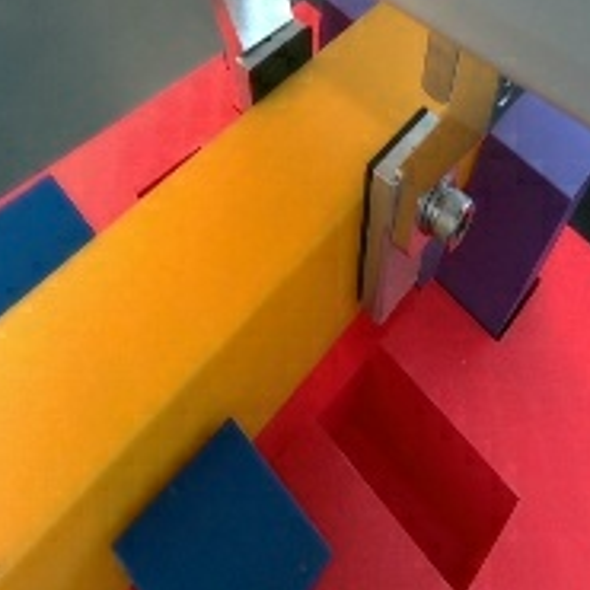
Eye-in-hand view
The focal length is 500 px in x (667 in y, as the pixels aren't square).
The 3D distance between point x=295, y=355 and point x=285, y=435 comes to 57 mm.
Of point x=39, y=33 and point x=435, y=212, the shallower in depth is point x=435, y=212.
Comparing point x=425, y=585 and point x=467, y=438, the more distant object is point x=467, y=438.
The estimated depth of point x=221, y=572 from the camera is 91 mm.
By my estimate, point x=295, y=355 is 123 mm from the camera.
Relative to the camera, point x=285, y=435 sits at a depth of 173 mm.
distance from point x=39, y=33 to point x=467, y=438 is roughly 329 mm
